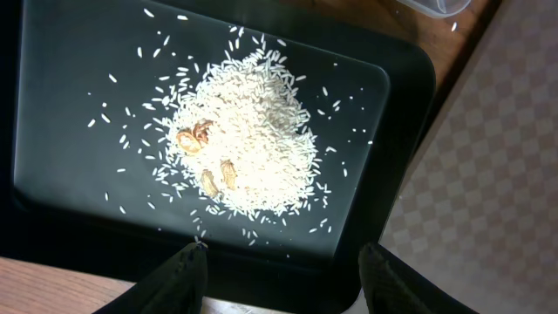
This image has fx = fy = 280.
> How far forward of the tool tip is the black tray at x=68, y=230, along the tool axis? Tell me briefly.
About 91 mm.
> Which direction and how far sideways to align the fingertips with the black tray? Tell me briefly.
That's 156 mm to the left.
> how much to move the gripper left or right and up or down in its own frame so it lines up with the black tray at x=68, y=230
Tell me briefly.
It's 156 mm to the left and 67 mm down.
